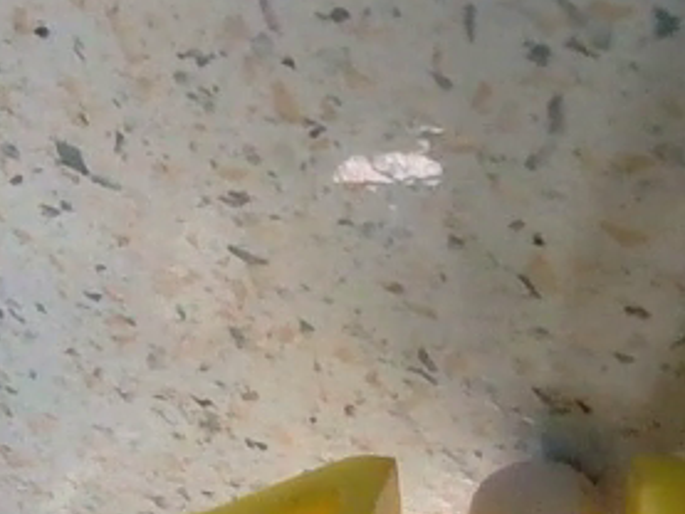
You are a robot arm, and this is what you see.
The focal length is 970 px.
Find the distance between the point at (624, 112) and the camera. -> Approx. 73 millimetres.
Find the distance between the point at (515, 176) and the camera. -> Approx. 81 millimetres.
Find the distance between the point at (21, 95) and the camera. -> Approx. 103 millimetres.
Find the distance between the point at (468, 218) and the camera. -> Approx. 86 millimetres.
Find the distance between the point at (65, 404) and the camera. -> Approx. 137 millimetres.
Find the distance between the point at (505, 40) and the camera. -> Approx. 73 millimetres.
